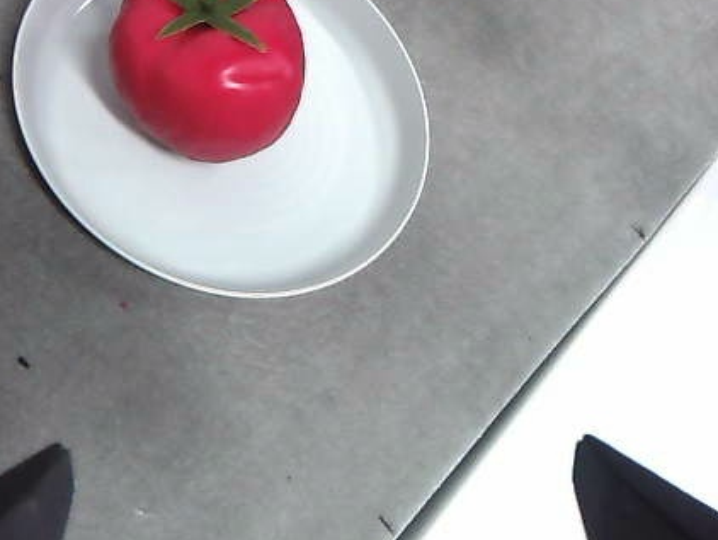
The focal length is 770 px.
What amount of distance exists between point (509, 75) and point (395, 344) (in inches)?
7.01

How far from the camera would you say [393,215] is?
14.31 inches

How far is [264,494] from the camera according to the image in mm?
309

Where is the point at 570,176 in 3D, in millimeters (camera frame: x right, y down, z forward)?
(116, -51, 429)

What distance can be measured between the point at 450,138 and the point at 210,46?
153mm

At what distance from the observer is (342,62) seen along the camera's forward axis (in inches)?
15.34

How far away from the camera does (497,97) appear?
42.8 centimetres

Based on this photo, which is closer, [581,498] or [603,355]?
[581,498]

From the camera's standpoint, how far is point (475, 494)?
345mm

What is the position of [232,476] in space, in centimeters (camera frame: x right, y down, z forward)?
(-5.1, 8.2, 30.6)

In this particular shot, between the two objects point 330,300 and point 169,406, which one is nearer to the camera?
point 169,406

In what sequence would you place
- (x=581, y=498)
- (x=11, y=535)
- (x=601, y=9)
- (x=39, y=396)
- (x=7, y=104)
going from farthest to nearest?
(x=601, y=9) > (x=7, y=104) > (x=39, y=396) > (x=581, y=498) > (x=11, y=535)

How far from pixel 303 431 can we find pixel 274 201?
0.340 ft

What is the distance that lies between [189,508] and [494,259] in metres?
0.191

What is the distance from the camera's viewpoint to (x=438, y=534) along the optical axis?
332 mm

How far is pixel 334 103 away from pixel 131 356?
160mm

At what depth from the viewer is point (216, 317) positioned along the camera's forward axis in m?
0.324

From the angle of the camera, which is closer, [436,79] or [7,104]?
[7,104]

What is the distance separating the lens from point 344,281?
35.4cm

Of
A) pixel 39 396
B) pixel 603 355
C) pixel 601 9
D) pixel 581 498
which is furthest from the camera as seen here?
pixel 601 9

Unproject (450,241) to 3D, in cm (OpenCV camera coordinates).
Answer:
(4.5, -1.4, 38.4)

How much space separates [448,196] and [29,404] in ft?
0.716

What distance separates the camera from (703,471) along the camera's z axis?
15.66 inches
